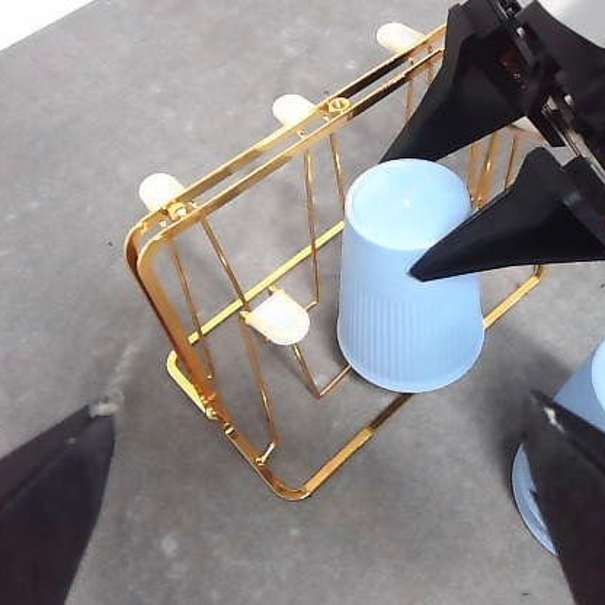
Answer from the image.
find the forward offset of the blue cup at pixel [406, 298] from the fingertips along the tool axis
[centimeters] Just the number. Answer: 16.8
What's the sideways correction so the jaws line up with the blue cup at pixel [406, 298]? [centimeters] Just the number. Positive means right. Answer: 3.8
